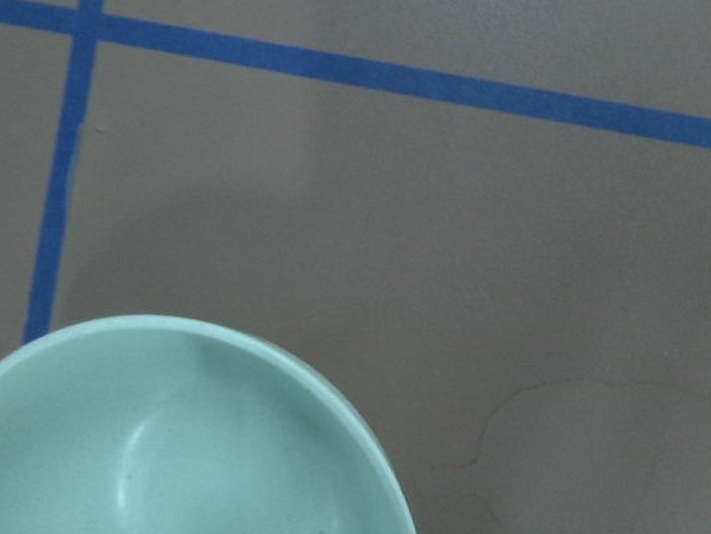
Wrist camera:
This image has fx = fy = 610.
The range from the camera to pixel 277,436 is 20 centimetres.
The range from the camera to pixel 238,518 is 20 centimetres.
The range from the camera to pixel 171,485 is 20 centimetres.
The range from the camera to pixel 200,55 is 24 centimetres.
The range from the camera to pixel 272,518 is 20 centimetres.
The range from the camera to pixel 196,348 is 19 centimetres.
